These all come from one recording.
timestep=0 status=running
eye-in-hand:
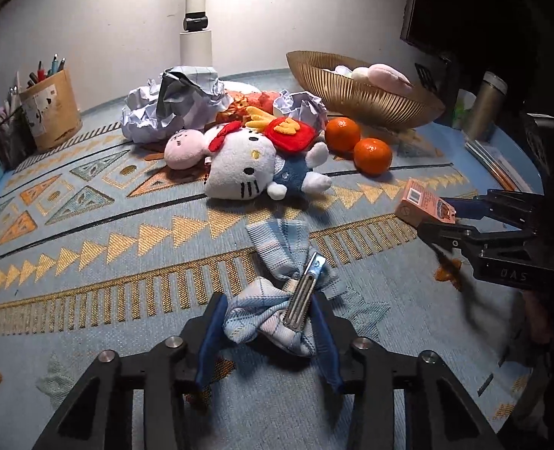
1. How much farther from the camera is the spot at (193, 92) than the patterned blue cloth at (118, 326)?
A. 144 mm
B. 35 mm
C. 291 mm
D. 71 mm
D
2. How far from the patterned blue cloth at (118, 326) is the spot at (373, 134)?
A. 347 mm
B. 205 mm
A
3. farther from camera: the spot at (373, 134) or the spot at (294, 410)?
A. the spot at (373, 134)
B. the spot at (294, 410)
A
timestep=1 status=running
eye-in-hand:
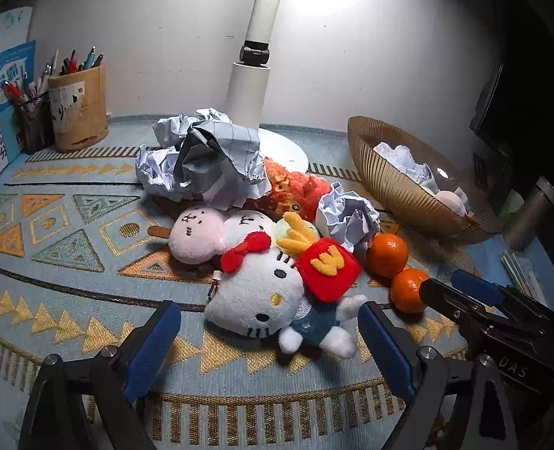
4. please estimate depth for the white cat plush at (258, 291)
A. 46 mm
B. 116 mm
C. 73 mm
B
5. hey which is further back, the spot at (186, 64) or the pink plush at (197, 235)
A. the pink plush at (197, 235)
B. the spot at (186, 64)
B
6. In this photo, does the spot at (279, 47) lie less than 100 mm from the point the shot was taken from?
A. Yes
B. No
B
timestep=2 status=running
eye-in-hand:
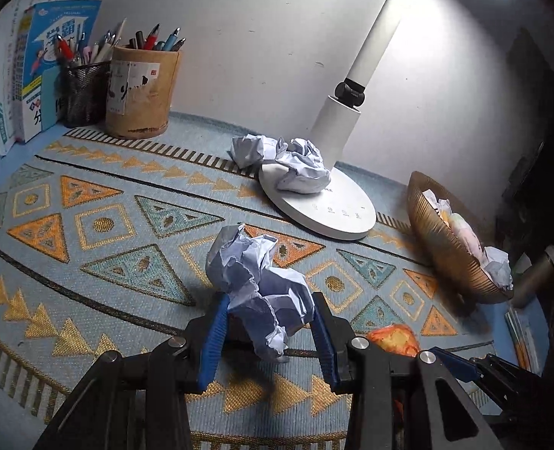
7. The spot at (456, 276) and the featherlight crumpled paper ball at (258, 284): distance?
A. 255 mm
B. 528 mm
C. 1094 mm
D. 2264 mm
A
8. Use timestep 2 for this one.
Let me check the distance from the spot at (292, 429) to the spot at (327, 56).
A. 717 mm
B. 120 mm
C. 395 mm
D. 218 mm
C
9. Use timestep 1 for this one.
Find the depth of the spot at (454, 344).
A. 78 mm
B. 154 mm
B
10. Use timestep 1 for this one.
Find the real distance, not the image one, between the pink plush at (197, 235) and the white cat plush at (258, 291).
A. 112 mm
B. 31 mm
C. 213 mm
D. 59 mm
D
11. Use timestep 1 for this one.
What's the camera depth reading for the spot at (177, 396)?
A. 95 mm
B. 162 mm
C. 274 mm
A
